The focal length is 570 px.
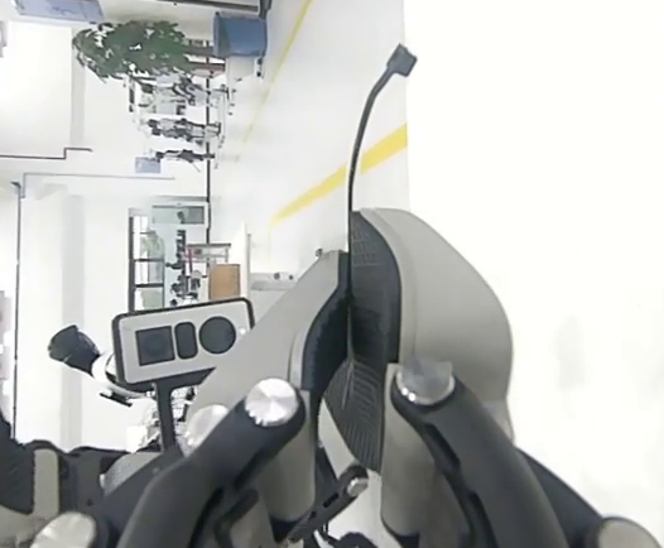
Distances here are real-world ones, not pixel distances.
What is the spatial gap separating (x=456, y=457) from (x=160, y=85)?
6.558m

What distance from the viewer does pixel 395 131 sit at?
2.451 m

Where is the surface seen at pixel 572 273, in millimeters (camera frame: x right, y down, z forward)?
(153, -2, 353)

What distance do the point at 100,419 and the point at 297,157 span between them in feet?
13.140

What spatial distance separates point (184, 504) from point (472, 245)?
1.407 ft

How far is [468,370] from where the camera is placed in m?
0.098

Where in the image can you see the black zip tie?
(402, 61)

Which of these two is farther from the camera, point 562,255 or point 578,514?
point 562,255

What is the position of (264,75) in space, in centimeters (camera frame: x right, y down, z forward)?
(-64.2, -192.9, 533.7)

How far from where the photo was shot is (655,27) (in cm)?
28.4

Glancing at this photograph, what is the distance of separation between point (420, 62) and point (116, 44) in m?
5.509

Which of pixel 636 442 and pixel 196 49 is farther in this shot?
pixel 196 49

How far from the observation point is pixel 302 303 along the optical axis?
11.1 centimetres

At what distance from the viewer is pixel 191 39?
5.425 meters

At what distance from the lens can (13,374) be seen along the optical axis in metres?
6.245

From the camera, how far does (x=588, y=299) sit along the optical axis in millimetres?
339

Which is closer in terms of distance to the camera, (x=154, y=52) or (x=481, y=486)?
(x=481, y=486)

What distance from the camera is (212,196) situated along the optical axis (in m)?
6.748
